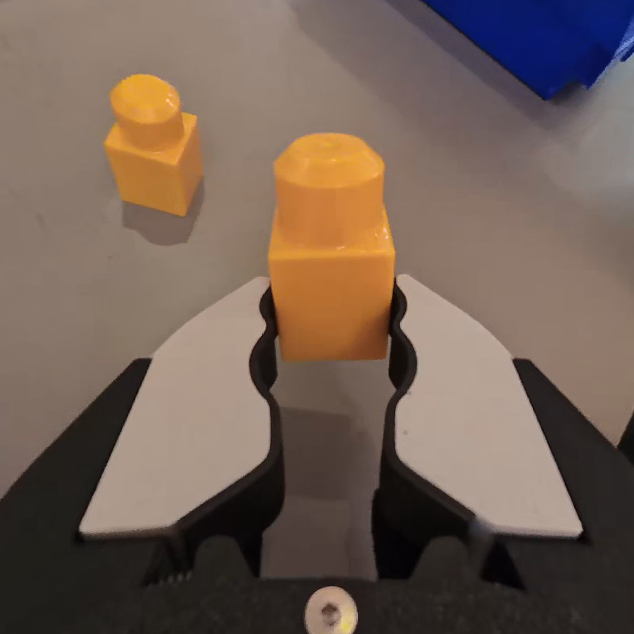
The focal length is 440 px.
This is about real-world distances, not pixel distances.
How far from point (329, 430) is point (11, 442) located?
124 mm

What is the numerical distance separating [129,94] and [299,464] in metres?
0.167

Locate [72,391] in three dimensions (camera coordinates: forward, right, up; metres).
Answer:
(0.184, -0.099, -0.030)

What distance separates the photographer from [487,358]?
9.2cm

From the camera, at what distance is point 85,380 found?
0.612ft

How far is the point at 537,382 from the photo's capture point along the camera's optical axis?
0.279 ft

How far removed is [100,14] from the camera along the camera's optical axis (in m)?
0.273

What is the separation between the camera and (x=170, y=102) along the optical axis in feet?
0.596

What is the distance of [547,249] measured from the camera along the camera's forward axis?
262 mm

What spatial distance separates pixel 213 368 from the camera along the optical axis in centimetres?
9.1

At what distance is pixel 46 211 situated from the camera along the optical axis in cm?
21.4

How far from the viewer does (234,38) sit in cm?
28.7

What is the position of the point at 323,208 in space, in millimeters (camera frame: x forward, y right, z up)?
(99, 2, 25)

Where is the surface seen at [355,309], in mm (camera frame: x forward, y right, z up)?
(114, 10, 2)
